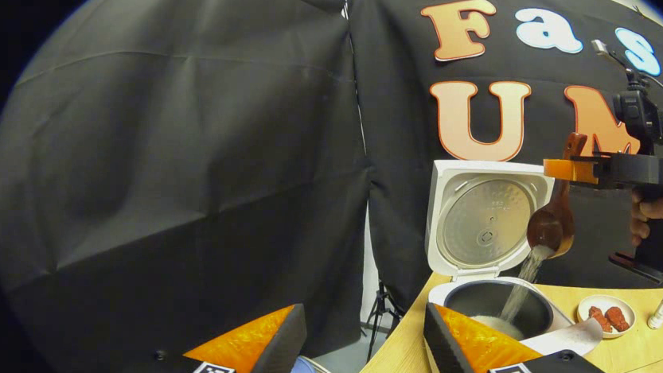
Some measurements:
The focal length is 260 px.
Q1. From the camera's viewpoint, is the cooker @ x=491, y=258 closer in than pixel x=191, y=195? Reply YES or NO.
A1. YES.

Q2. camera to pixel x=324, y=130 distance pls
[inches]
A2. 31.4 inches.

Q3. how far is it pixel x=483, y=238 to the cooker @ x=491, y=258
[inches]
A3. 2.7 inches.

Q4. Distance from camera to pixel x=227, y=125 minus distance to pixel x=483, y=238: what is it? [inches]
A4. 5.2 inches.

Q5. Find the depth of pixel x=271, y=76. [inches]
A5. 24.1 inches.

